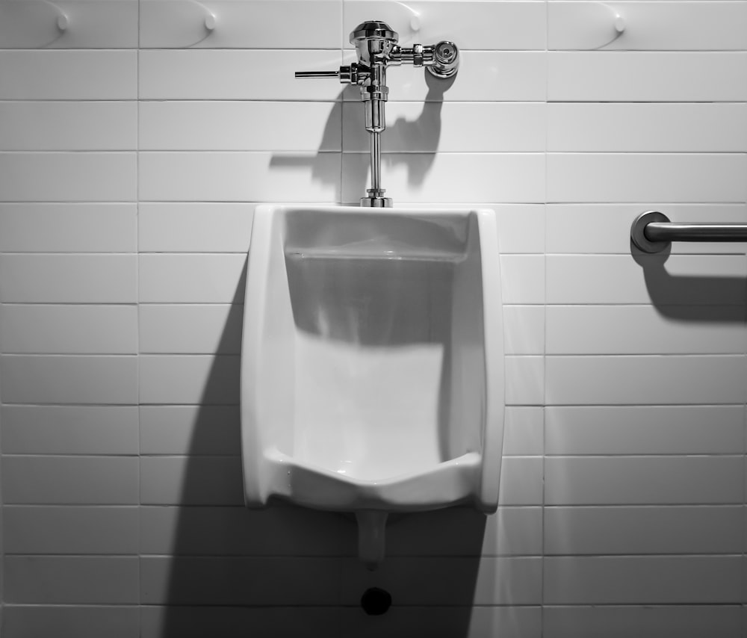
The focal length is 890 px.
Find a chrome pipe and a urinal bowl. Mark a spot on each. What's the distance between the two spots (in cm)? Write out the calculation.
Chrome pipe: pixel (376, 160), depth ≈ 166.3 cm
Urinal bowl: pixel (373, 361), depth ≈ 169.4 cm
Gap across the image ≈ 37.6 cm
Depth gap = 169.4 - 166.3 = 3.1 cm
Straight-line distance = sqrt(gap across the image^2 + depth gap^2) = sqrt(37.6^2 + 3.1^2) = 37.7 cm
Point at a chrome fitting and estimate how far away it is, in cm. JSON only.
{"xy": [375, 81], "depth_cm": 162.7}
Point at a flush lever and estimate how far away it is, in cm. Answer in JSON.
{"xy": [342, 74], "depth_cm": 162.4}
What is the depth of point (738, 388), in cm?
175.1
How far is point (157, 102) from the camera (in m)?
1.723
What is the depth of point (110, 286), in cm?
174.1
